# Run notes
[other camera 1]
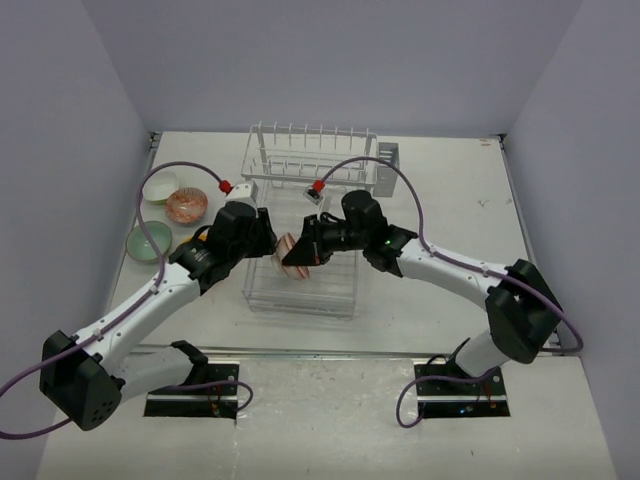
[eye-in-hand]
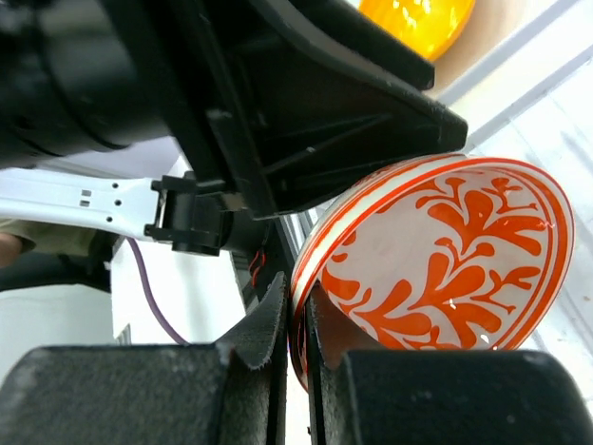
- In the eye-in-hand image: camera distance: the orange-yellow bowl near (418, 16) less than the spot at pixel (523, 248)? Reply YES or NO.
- NO.
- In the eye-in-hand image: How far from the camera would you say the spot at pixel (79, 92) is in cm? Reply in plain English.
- 11.3 cm or so.
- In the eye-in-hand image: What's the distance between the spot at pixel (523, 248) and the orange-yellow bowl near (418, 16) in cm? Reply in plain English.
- Around 29.2 cm, point to point.
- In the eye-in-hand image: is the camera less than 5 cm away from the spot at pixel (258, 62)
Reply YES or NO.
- NO.
